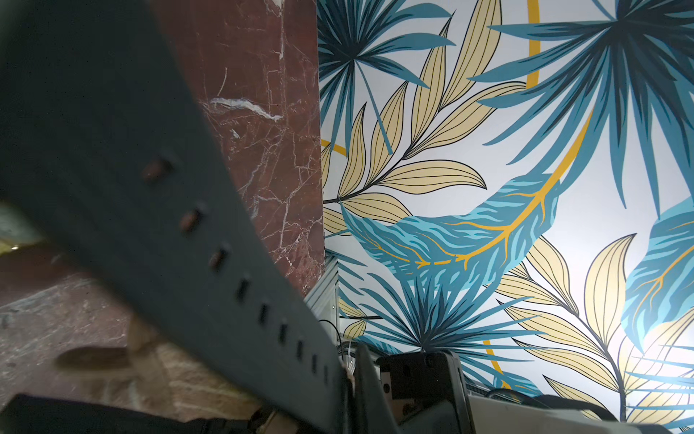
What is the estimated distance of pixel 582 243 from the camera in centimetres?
45.0

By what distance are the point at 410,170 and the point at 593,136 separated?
0.296 meters

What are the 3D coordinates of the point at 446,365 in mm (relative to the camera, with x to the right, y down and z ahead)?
(64, 89, 156)

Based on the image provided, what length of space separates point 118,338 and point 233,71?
11.45 inches

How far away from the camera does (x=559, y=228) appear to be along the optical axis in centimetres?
45.7

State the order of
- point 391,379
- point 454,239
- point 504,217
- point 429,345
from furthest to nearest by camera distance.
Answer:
point 429,345, point 454,239, point 504,217, point 391,379

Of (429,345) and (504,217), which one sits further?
(429,345)

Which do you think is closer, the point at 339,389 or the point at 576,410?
the point at 339,389

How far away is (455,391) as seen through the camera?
0.486 ft

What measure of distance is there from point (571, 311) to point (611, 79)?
1.310 feet

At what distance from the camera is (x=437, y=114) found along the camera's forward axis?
475 mm

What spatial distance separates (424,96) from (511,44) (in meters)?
0.149

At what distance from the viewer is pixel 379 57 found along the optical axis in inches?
19.00

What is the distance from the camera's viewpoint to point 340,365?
7.1cm

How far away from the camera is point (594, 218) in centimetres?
43.1

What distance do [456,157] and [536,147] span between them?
0.128 meters

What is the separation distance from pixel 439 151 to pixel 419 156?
40 millimetres

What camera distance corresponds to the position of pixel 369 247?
0.646 meters

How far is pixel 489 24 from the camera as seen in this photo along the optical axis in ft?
1.320

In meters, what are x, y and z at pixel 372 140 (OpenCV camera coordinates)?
(0.058, -0.160, 0.543)

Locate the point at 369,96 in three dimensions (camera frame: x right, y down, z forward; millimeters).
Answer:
(48, -238, 514)

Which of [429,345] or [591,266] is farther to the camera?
[429,345]

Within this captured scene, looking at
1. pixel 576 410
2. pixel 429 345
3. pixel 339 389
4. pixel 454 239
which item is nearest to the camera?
pixel 339 389
